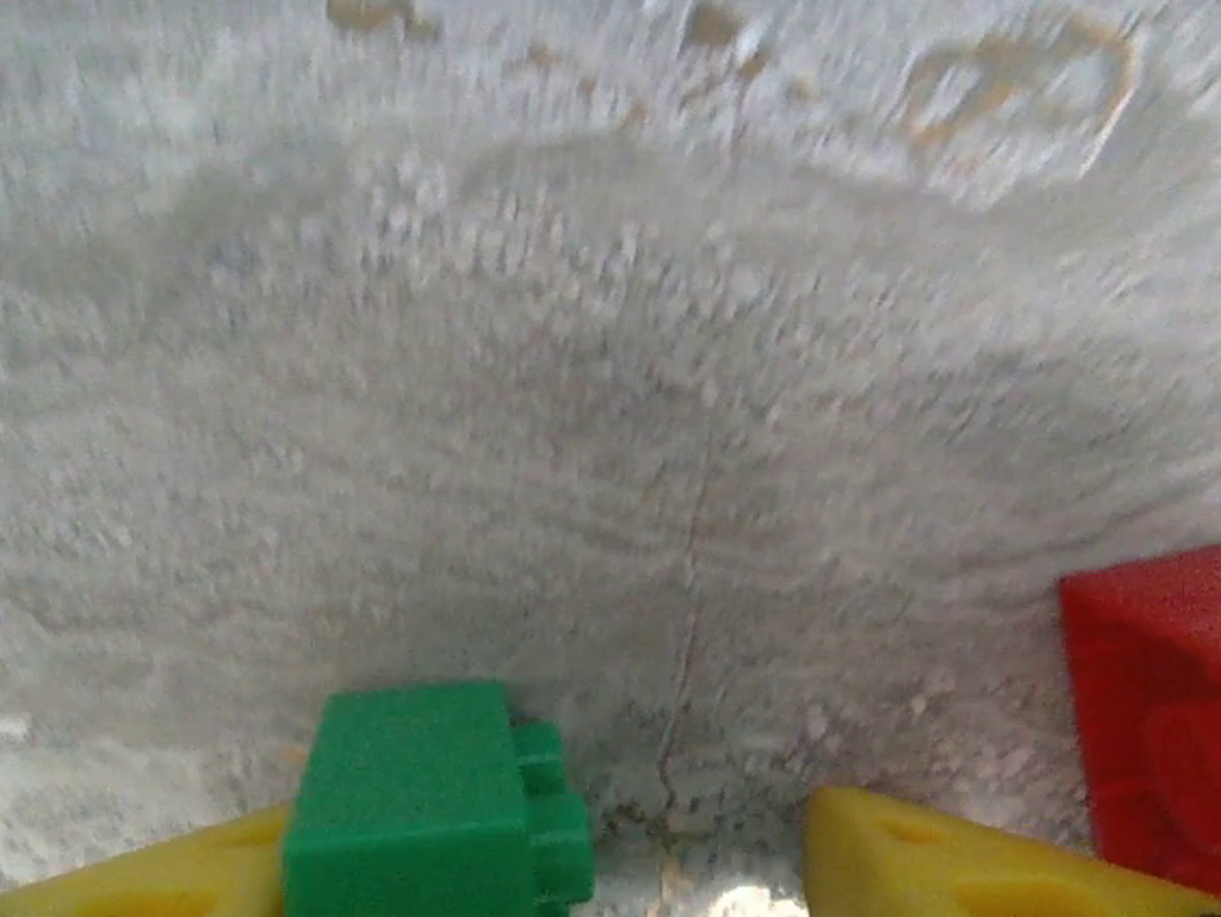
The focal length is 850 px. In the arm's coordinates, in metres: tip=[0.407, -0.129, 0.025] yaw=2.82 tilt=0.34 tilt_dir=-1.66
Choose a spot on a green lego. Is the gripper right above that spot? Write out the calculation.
Green lego: at (430, 864)
Where the gripper would land: (581, 837)
Gap right in the picture ≈ -0.011 m
Gap up in the picture ≈ 0.010 m (measured in the arm's xy plane; from this camera angle, the point appears below the landing spot)
Picture right, in the arm's axes = (cos(yaw), sin(yaw)) = (cos(2.82), sin(2.82)) = (-0.949, 0.316)
Picture up, in the arm's axes = (-sin(yaw), cos(yaw)) = (-0.316, -0.949)
Move = gap right × picture right + gap up × picture up = -0.011 × (-0.949, 0.316) + 0.010 × (-0.316, -0.949) = (0.007, -0.013) m
Target = tip + move = (0.407, -0.129) + (0.007, -0.013) = (0.414, -0.142) m
Distance to move = √(0.007² + (-0.013)²) = 0.015 m
Lined up (within 0.02 m)? 0.015 < 0.02, so yes
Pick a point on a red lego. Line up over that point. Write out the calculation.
Red lego: at (1163, 713)
Where the gripper would land: (581, 837)
Gap right in the picture ≈ 0.054 m
Gap up in the picture ≈ 0.019 m
Picture right, in the arm's axes = (cos(yaw), sin(yaw)) = (cos(2.82), sin(2.82)) = (-0.949, 0.316)
Picture up, in the arm's axes = (-sin(yaw), cos(yaw)) = (-0.316, -0.949)
Move = gap right × picture right + gap up × picture up = 0.054 × (-0.949, 0.316) + 0.019 × (-0.316, -0.949) = (-0.057, -0.001) m
Target = tip + move = (0.407, -0.129) + (-0.057, -0.001) = (0.350, -0.130) m
Distance to move = √((-0.057)² + (-0.001)²) = 0.057 m
Lined up already (within 0.02 m)? 0.057 ≥ 0.02, so no
